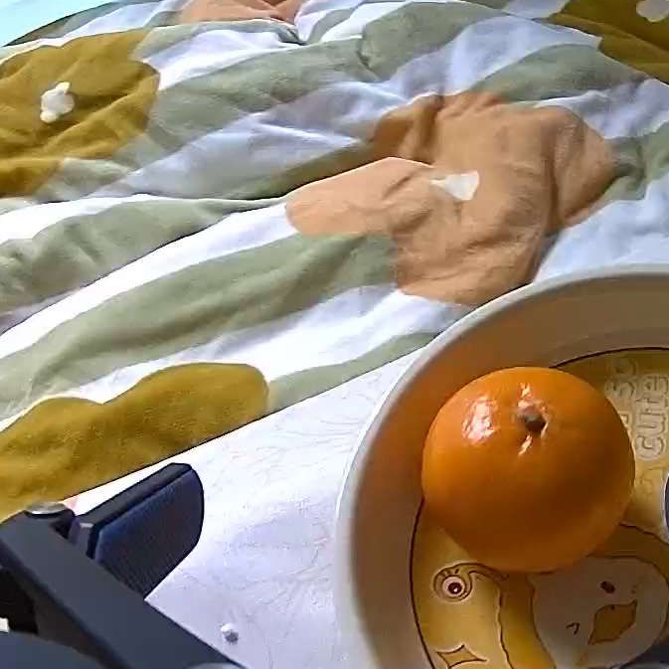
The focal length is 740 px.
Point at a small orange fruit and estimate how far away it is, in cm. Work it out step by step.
Location: (525, 456)
Edges: (421, 469), (633, 469)
Size in pixels = 633 - 421 = 212 px
True size ≈ 6.1 cm
Depth = focal length · true size / size in pixels = 740 · 6.1 / 212 = 21.3 cm
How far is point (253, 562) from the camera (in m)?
0.233
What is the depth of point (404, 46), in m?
0.742
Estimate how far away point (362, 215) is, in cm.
59.6
